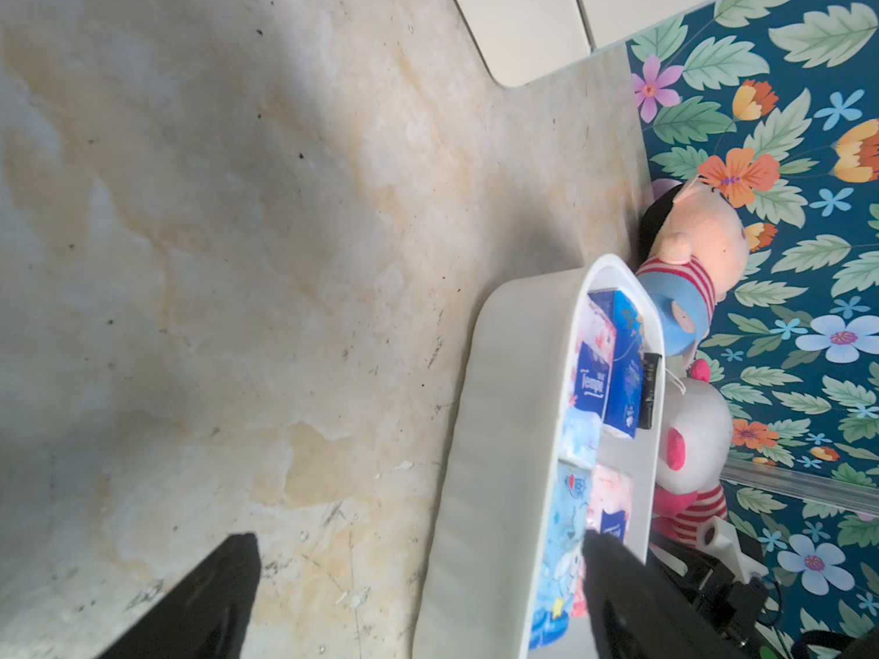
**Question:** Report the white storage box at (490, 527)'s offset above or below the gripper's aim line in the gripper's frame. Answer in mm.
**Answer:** 59 mm down

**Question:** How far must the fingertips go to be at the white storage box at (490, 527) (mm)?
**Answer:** 84 mm

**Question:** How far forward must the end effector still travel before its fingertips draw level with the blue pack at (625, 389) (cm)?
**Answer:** 11.9 cm

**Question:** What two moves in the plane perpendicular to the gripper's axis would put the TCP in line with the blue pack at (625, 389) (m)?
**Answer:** 0.110 m to the right, then 0.037 m down

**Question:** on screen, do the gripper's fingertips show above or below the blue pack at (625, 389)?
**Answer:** below

